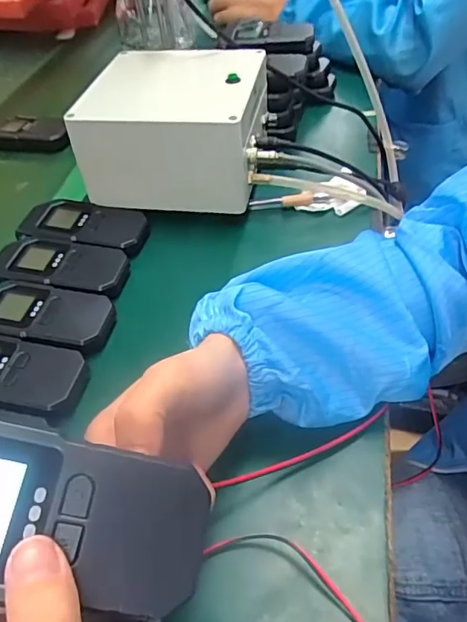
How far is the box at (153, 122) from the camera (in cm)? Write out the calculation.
Endpoints: (64, 121), (263, 121)
True span ≈ 20.4 cm
Span in pixels = 263 − 64 = 199 px
Focal length ≈ 500 px
Distance = focal length × true span ÷ span in pixels = 500 × 20.4 ÷ 199 = 51.3 cm
